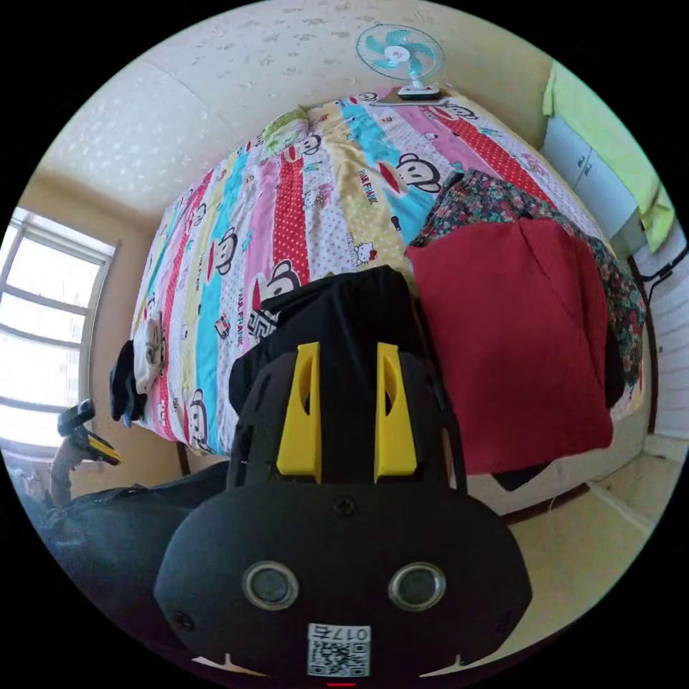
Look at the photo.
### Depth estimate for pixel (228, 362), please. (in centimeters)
Looks like 52.1 centimeters.

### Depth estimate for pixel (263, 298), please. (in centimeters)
Looks like 52.5 centimeters.

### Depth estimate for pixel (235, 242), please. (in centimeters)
Looks like 61.4 centimeters.

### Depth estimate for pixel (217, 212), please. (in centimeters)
Looks like 70.1 centimeters.

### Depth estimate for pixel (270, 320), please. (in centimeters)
Looks like 45.2 centimeters.

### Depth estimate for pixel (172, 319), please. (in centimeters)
Looks like 67.3 centimeters.

